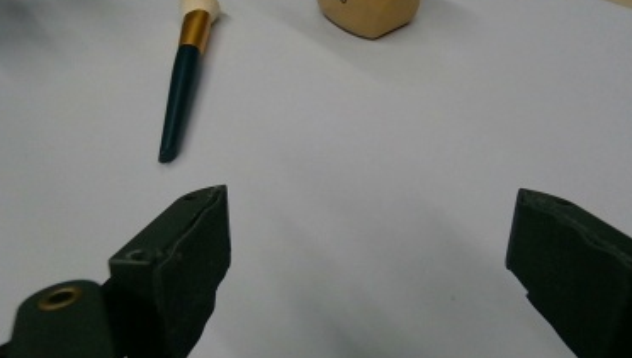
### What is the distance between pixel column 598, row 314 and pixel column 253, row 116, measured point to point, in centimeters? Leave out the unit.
20.5

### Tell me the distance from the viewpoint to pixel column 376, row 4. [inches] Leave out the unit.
10.3

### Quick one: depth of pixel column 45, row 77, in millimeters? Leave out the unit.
279

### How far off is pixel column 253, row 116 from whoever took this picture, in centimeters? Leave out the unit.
23.7

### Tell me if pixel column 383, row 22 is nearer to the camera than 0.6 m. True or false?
true

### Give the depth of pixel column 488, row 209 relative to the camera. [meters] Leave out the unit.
0.183

